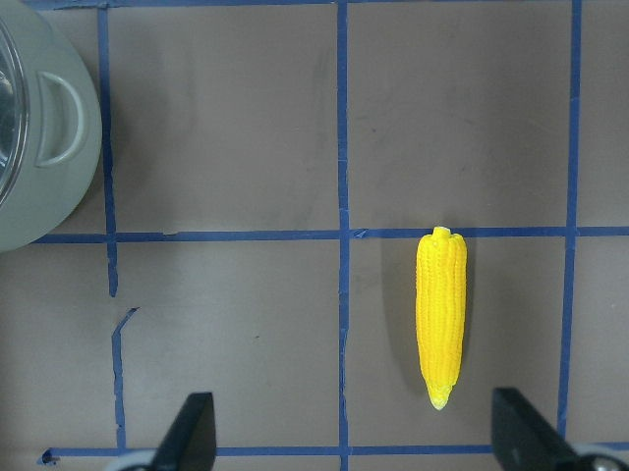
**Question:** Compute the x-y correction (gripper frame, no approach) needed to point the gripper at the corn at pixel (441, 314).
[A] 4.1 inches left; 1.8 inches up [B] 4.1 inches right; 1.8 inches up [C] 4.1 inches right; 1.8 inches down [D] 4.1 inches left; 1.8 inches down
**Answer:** C

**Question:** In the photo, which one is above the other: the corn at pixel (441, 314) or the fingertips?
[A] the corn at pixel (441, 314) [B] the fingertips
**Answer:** A

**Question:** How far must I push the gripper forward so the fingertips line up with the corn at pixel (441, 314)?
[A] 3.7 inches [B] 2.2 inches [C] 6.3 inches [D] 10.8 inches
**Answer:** D

